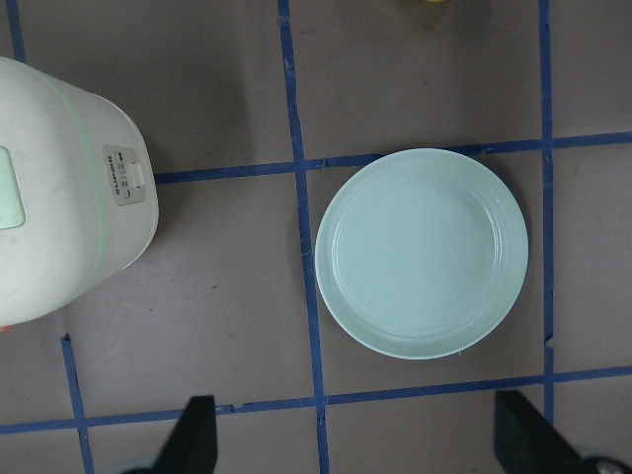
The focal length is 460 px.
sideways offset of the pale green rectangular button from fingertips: left 18 centimeters
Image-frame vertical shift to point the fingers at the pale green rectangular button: up
